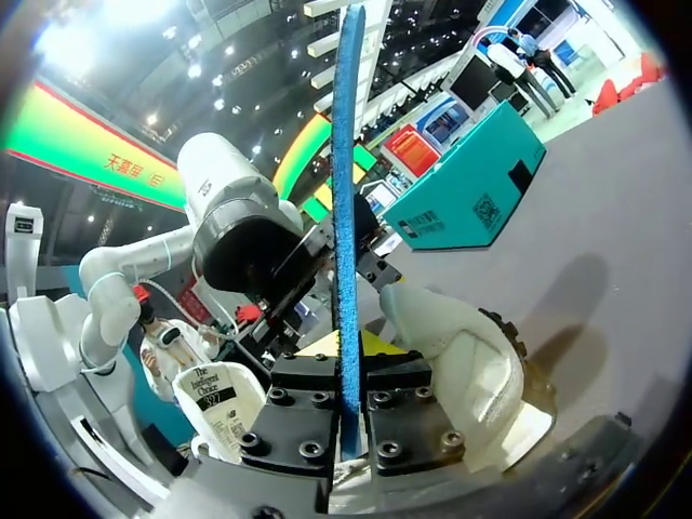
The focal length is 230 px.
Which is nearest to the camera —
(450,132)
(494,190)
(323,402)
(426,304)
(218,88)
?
(323,402)

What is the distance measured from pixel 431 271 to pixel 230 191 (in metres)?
0.373

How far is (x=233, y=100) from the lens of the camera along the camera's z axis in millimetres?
4570

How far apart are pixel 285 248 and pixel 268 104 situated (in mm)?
7055

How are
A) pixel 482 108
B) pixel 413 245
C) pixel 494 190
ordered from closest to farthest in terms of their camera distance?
pixel 494 190, pixel 413 245, pixel 482 108

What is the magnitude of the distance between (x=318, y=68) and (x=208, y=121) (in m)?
3.547

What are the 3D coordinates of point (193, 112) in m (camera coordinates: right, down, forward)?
(-3.957, -3.476, 4.054)

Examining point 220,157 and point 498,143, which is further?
point 498,143

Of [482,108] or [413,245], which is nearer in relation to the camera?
[413,245]

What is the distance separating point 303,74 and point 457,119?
17.221 ft

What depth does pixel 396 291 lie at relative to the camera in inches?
4.49

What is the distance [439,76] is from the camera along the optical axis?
650.8 centimetres

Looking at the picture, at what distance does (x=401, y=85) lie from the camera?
269.81 inches

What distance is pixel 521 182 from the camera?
30.6cm

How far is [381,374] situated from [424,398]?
0.019 m

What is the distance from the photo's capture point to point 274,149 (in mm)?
6861

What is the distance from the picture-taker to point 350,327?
0.257 ft

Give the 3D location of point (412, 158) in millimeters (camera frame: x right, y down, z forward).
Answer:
(2116, -3020, 6972)

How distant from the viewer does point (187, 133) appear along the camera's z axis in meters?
4.400

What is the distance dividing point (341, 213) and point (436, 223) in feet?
1.205

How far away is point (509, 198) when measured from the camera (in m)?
0.303

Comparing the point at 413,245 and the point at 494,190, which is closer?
the point at 494,190

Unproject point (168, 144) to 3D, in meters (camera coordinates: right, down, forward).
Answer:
(-4.774, -2.786, 4.180)
